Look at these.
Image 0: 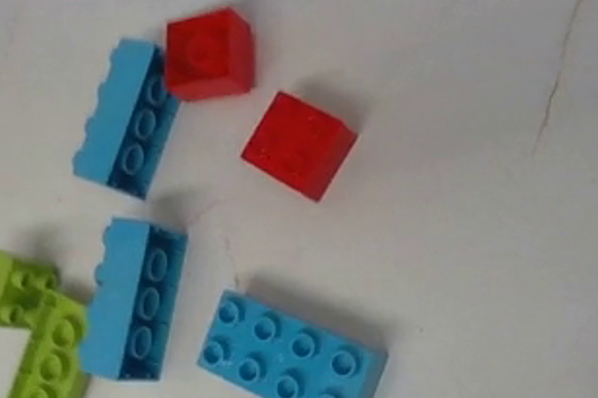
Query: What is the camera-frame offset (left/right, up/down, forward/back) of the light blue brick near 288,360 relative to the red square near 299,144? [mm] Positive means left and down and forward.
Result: +6, +79, -15
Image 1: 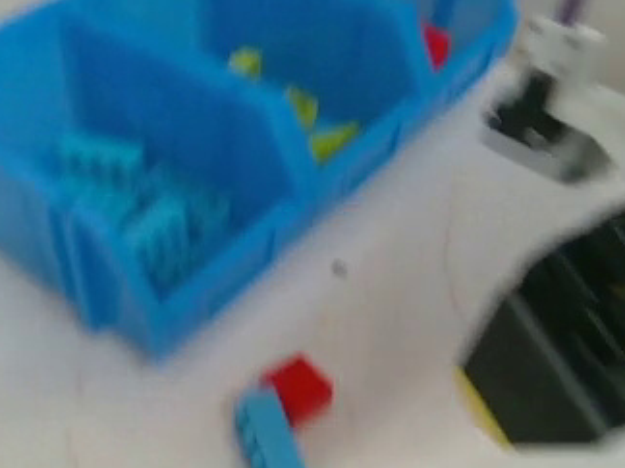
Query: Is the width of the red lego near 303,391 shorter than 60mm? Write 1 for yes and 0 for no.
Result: 1
